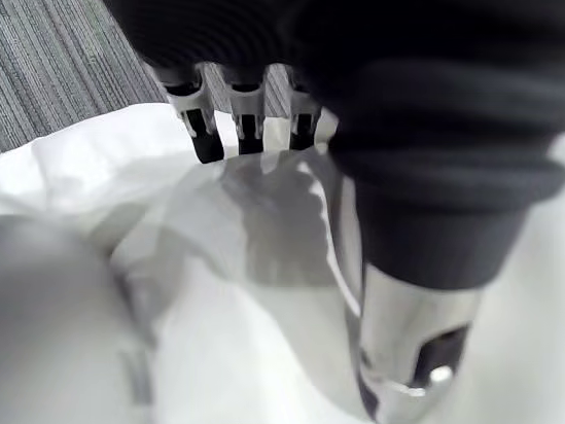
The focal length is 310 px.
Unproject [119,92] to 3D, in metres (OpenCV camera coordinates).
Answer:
(-0.301, -0.222, 0.581)

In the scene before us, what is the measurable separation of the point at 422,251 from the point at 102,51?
70.6 centimetres

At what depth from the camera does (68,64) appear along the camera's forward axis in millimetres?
554

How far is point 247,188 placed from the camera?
0.15 m

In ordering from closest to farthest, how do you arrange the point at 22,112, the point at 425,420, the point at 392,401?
1. the point at 392,401
2. the point at 425,420
3. the point at 22,112

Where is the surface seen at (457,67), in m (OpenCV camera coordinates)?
(0.024, -0.019, 0.042)

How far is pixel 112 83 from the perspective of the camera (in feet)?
1.90

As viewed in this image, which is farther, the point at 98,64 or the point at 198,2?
the point at 98,64

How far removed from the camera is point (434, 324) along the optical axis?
6.3cm

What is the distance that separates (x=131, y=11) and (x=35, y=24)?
68.2 cm

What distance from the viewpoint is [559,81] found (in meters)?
0.04

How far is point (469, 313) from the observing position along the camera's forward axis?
0.06 m

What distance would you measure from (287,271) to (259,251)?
0.050 ft

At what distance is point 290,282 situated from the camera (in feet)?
0.39

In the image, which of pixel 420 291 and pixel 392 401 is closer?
pixel 420 291

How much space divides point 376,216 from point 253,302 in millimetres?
74

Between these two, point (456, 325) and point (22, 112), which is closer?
point (456, 325)

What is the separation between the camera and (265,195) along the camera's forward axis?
145 millimetres

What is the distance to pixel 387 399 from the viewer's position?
8.3cm

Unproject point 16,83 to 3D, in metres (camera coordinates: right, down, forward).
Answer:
(-0.437, -0.211, 0.515)

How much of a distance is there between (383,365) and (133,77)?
673mm

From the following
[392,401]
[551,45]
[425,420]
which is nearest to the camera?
[551,45]
